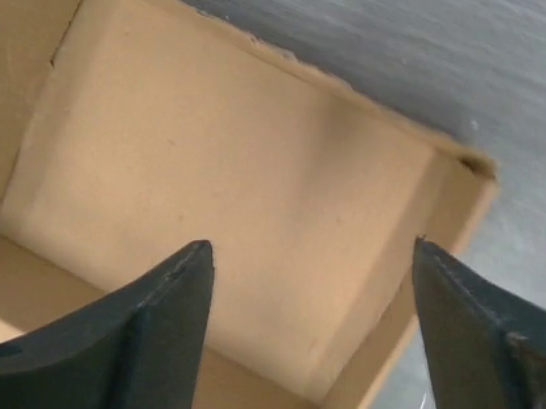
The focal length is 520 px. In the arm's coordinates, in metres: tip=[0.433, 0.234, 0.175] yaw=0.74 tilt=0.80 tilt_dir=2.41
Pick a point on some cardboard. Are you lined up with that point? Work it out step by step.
Cardboard: pixel (128, 127)
Going straight down, the gripper lands at: (341, 194)
Gap right in the picture ≈ -0.130 m
Gap up in the picture ≈ 0.040 m
Picture right, in the arm's axes = (cos(yaw), sin(yaw)) = (cos(0.74), sin(0.74)) = (0.738, 0.674)
Picture up, in the arm's axes = (-sin(yaw), cos(yaw)) = (-0.674, 0.738)
Move = gap right * picture right + gap up * picture up = -0.130 * (0.738, 0.674) + 0.040 * (-0.674, 0.738) = (-0.123, -0.058) m
Goal = tip + move = (0.433, 0.234) + (-0.123, -0.058) = (0.310, 0.176) m
Length of the move = sqrt((-0.123)^2 + (-0.058)^2) = 0.136 m
Lined up (within 0.02 m)? 0.136 >= 0.02, so no
